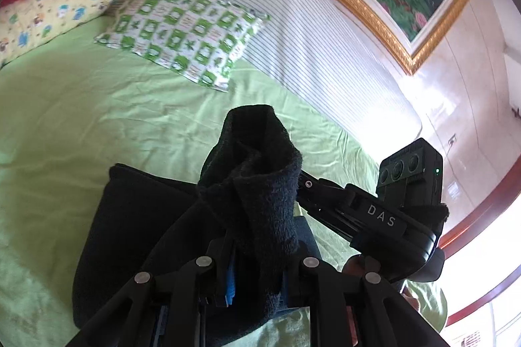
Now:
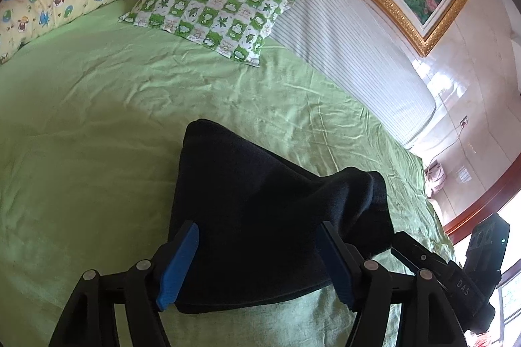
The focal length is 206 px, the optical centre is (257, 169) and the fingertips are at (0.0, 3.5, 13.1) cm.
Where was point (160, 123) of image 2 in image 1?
[110, 159]
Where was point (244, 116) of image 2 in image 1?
[198, 149]
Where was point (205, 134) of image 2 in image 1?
[124, 179]
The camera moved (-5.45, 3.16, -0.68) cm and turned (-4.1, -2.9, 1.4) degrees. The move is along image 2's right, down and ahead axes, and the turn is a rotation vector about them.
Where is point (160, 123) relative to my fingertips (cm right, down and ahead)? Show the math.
In image 1: (110, 159)
Lens distortion: too large to triangulate
Estimated depth ≈ 21.8 cm
Right of the camera ≈ -11.4 cm
Down from the camera ≈ -5.4 cm
Offset = (right, down, depth) - fingertips = (-11.4, -5.4, 21.8) - (0.0, 3.5, 13.1) = (-11.4, -8.9, 8.7) cm
Is that point where the fingertips would close? no
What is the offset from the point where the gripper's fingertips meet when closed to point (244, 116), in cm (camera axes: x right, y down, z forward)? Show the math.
In image 1: (198, 149)
Lens distortion: small
Corrected for the turn = (198, 149) rotated by (4.1, 2.9, -1.4) degrees = (208, 136)
Shift in x = 208 - 244 = -36 px
Pixels from centre = 208 - 257 = -49 px
Depth = (focal length × move right - pixels from centre × move ahead) / shift = (206 × (-5.45) - (-49) × (-0.68)) / (-36) = (-1122.7 - 33.32) / (-36) = -1156.02 / (-36) = 32.1 cm
Right of the camera ≈ -2.0 cm
Down from the camera ≈ -8.5 cm
Offset = (right, down, depth) - fingertips = (-2.0, -8.5, 32.1) - (0.0, 3.5, 13.1) = (-2.0, -12.0, 19.0) cm
Is that point where the fingertips would close? no
